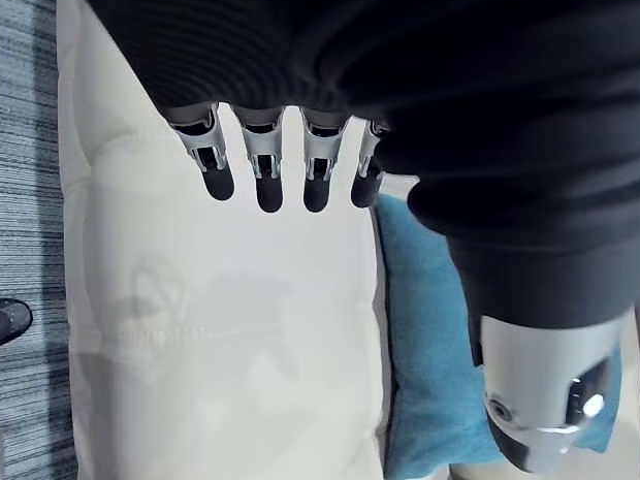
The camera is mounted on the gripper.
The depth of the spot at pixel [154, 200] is 0.296 m.
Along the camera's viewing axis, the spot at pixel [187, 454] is 0.275 m out.
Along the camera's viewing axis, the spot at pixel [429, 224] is 0.068 m out.
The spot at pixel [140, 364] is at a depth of 0.286 m.
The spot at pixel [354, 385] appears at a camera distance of 0.396 m.
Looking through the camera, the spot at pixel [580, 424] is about 0.070 m away.
